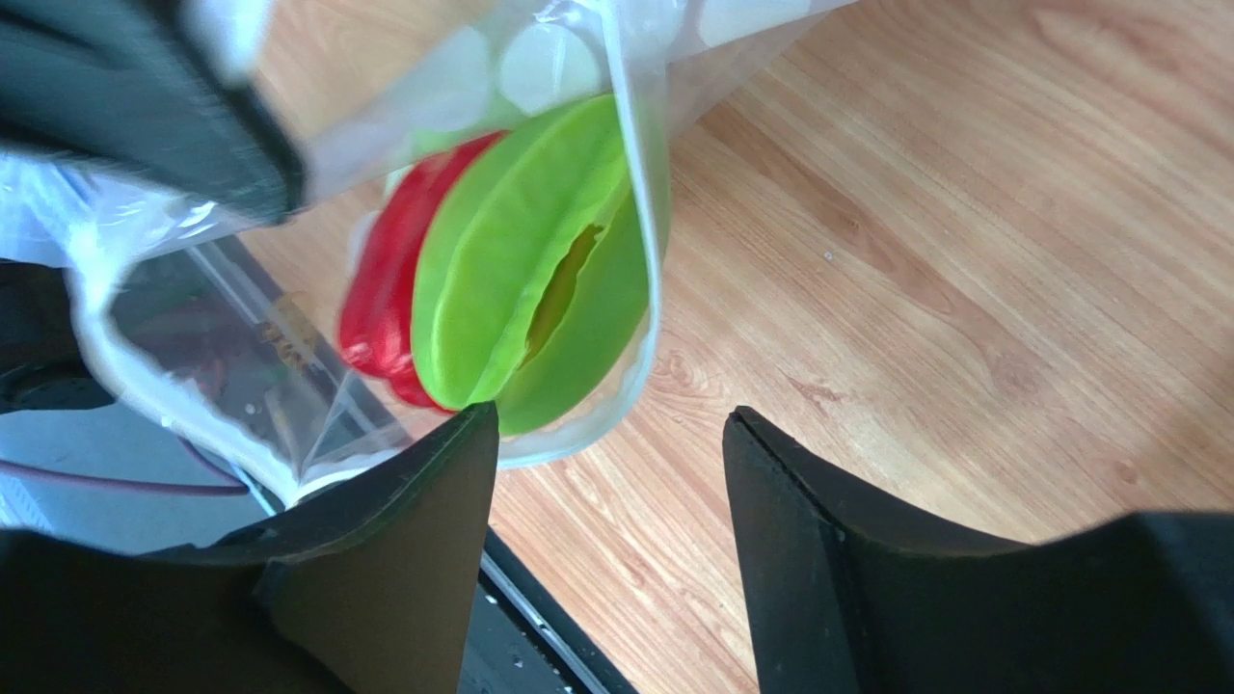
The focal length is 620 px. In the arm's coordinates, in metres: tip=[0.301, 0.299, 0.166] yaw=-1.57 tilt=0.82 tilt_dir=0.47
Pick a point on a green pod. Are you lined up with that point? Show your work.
Green pod: pixel (528, 300)
Where the gripper would land if lowered straight down: (755, 330)
Gap right in the image ≈ -0.038 m
Gap up in the image ≈ 0.024 m
Image right, in the arm's axes = (cos(yaw), sin(yaw)) = (cos(-1.57), sin(-1.57)) = (0.001, -1.000)
Image up, in the arm's axes = (-sin(yaw), cos(yaw)) = (1.000, 0.001)
Move = gap right * image right + gap up * image up = -0.038 * (0.001, -1.000) + 0.024 * (1.000, 0.001) = (0.024, 0.038) m
Goal = tip + move = (0.301, 0.299) + (0.024, 0.038) = (0.325, 0.337) m
Length of the move = sqrt(0.024^2 + 0.038^2) = 0.045 m
Lined up (within 0.02 m)? 0.045 >= 0.02, so no
